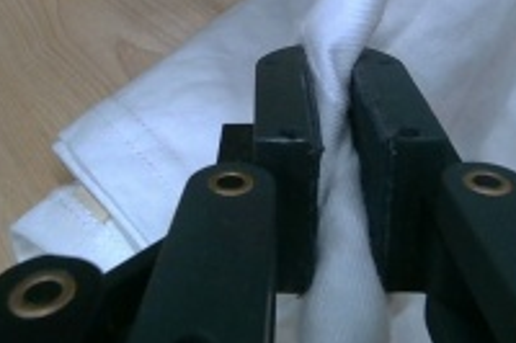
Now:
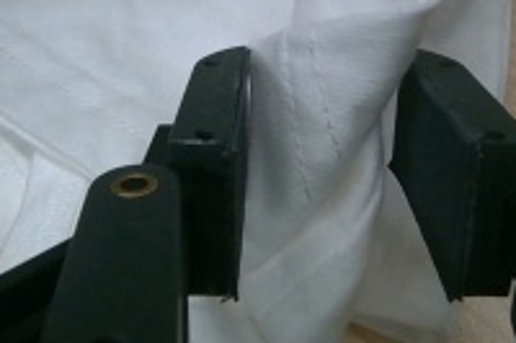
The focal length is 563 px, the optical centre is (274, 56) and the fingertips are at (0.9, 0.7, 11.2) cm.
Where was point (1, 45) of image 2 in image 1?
[150, 159]
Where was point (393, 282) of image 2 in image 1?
out of view
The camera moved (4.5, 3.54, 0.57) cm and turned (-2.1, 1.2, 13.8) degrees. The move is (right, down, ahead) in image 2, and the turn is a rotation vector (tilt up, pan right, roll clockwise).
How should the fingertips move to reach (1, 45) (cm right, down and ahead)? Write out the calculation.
Match in image 1: (150, 159)
Lens distortion: small
Corrected for the turn = (150, 159) rotated by (2.1, -1.2, -13.8) degrees = (164, 166)
Disparity in x = 164 - 1 = 163 px
Pixels from centre = 164 - 274 = -110 px
Depth = (focal length · move right - pixels from centre · move ahead) / disparity = (563 · 4.5 - (-110) · 0.57) / 163 = (2533.5 - (-62.7)) / 163 = 2596.2 / 163 = 15.9 cm
Right of the camera = (x - centre x) · depth / focal length = (1 - 274) · 15.9 / 563 = -7.7 cm
Down from the camera = (y - centre y) · depth / focal length = (45 - 56) · 15.9 / 563 = -0.3 cm
Offset = (right, down, depth) - fingertips = (-7.7, -0.3, 15.9) - (0.9, 0.7, 11.2) = (-8.6, -1.0, 4.7) cm
Is that point where the fingertips would close? no
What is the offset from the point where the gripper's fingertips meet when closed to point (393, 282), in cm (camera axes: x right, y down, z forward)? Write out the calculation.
Match in image 1: out of view, so can't triangulate
Depth by eye ≈ 10.2 cm
Right of the camera = (x - centre x) · depth / focal length = (393 - 274) · 10.2 / 563 = 2.2 cm
Down from the camera = (y - centre y) · depth / focal length = (282 - 56) · 10.2 / 563 = 4.1 cm
Offset = (right, down, depth) - fingertips = (2.2, 4.1, 10.2) - (0.9, 0.7, 11.2) = (1.3, 3.4, -1.0) cm
Is that point where the fingertips would close? no
